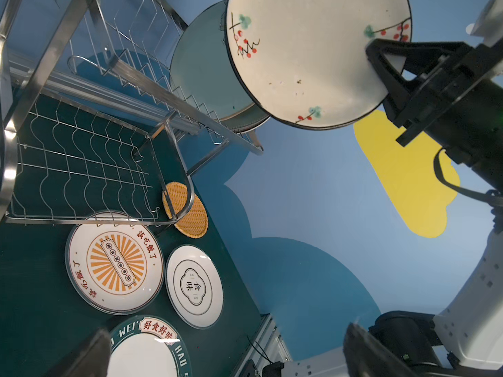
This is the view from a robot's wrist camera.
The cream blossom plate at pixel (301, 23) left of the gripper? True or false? false
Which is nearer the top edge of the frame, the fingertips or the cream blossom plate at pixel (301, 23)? The cream blossom plate at pixel (301, 23) is closer to the top edge than the fingertips.
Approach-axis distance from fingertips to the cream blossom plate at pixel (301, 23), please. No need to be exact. The axial distance from the jaws to the cream blossom plate at pixel (301, 23) is 9 in.
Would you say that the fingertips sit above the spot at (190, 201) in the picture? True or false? False.
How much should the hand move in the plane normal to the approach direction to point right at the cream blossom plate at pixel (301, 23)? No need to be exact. In the gripper's frame, pointing the fingers straight at the cream blossom plate at pixel (301, 23) calls for a shift of 3 in right and 5 in up.
